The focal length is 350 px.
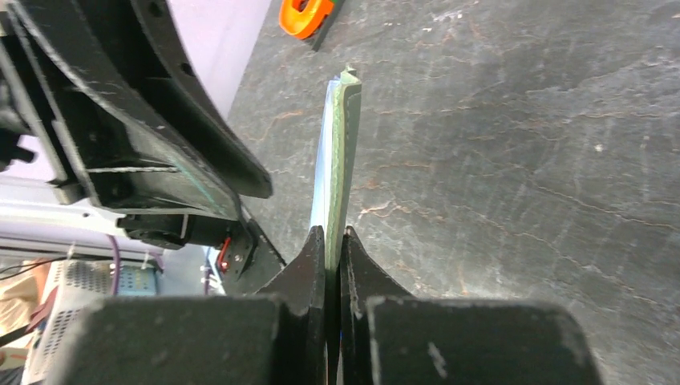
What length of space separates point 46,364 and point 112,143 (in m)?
0.813

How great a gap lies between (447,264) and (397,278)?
4.8 centimetres

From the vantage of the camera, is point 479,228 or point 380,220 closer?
point 479,228

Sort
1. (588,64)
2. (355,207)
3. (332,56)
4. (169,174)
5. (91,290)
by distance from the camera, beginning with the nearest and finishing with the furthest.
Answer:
(169,174)
(588,64)
(355,207)
(332,56)
(91,290)

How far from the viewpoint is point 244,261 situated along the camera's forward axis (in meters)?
0.479

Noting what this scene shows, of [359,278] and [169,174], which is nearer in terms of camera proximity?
[359,278]

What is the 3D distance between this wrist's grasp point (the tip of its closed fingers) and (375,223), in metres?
0.170

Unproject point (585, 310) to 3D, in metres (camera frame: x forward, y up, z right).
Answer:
(0.182, -0.062, 0.132)

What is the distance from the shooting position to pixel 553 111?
0.218m

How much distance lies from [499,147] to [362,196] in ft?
0.447

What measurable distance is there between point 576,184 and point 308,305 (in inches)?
7.68

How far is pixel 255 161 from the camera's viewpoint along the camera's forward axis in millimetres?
180

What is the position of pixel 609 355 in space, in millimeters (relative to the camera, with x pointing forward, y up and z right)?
(171, -81, 135)

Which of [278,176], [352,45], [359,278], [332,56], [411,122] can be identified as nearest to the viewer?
[359,278]

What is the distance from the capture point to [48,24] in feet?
0.441

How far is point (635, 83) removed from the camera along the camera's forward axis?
0.188 meters

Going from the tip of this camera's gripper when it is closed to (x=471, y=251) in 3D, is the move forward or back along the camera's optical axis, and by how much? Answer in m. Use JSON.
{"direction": "forward", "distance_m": 0.090}

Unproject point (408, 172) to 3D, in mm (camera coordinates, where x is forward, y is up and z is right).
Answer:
(298, 18, 60)

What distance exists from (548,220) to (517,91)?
0.094 meters

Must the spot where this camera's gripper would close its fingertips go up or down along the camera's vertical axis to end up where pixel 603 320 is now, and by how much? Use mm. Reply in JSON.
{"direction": "down", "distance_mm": 48}

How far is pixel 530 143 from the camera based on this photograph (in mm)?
224

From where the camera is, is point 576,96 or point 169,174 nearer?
point 169,174

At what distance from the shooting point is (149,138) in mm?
157

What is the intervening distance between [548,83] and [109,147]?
0.263 meters

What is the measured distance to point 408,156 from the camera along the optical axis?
0.994 ft

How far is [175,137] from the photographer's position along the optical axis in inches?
6.25

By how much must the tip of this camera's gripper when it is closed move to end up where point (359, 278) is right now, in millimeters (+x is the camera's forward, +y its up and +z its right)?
(-61, -5, 7)
